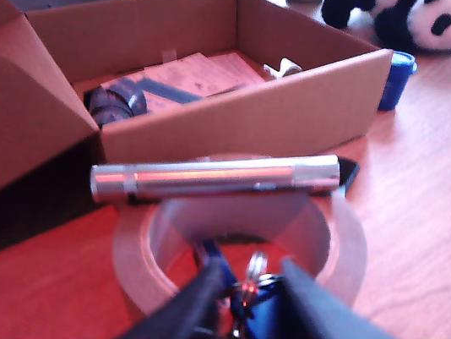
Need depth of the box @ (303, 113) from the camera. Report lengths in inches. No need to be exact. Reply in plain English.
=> The box @ (303, 113) sits 10 inches from the camera.
